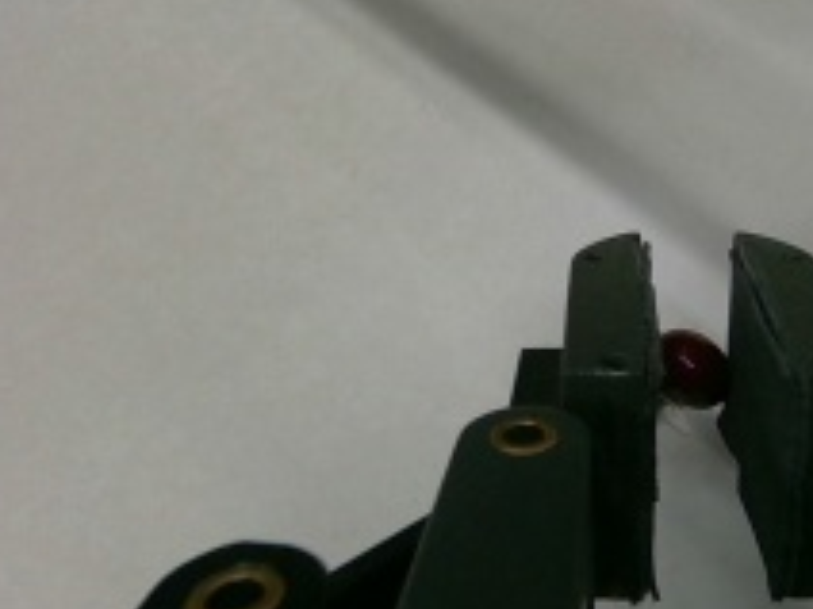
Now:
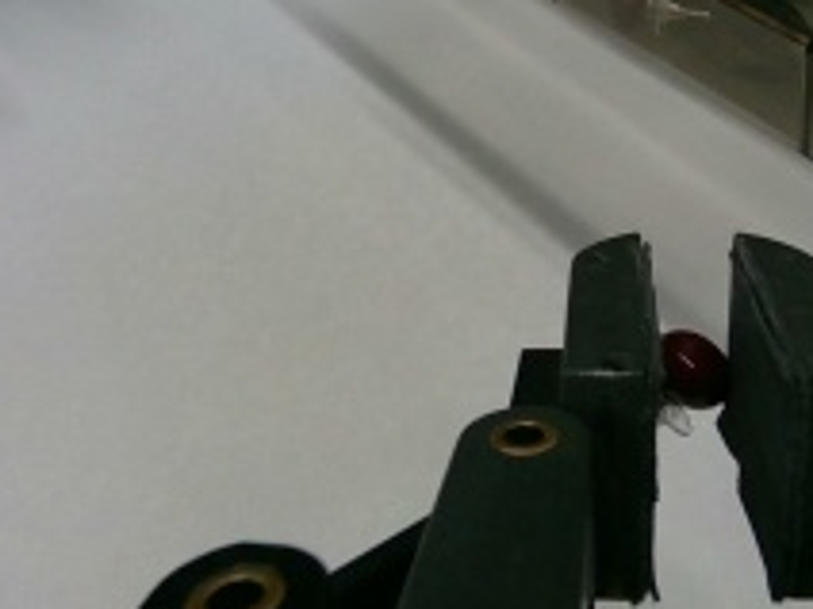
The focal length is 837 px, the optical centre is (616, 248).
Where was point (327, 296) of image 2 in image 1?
[108, 151]
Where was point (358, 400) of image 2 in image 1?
[140, 288]
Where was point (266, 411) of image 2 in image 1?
[12, 312]
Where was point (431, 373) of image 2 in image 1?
[244, 244]
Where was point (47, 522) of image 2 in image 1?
out of view
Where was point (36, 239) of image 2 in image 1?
out of view
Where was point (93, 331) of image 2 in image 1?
out of view
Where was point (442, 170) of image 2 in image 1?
out of view
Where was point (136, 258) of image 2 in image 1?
out of view
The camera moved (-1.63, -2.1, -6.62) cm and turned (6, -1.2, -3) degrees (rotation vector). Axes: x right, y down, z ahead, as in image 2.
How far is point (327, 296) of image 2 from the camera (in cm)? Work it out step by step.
Same point in image 1: (108, 151)
Lens distortion: small
Corrected for the turn = (108, 151) rotated by (-6, 1.2, 3) degrees = (139, 214)
Parallax in x = 139 - 327 = -188 px
Pixels from centre = 139 - 616 = -477 px
Depth = (focal length · move right - pixels from centre · move ahead) / parallax = (837 · (-1.63) - (-477) · (-6.62)) / (-188) = (-1364.31 - 3157.74) / (-188) = -4522.05 / (-188) = 24.1 cm
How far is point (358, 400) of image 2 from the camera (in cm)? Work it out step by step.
Same point in image 1: (140, 288)
Lens distortion: small
Corrected for the turn = (140, 288) rotated by (-6, 1.2, 3) degrees = (155, 351)
Parallax in x = 155 - 358 = -203 px
Pixels from centre = 155 - 616 = -461 px
Depth = (focal length · move right - pixels from centre · move ahead) / parallax = (837 · (-1.63) - (-461) · (-6.62)) / (-203) = (-1364.31 - 3051.82) / (-203) = -4416.13 / (-203) = 21.8 cm
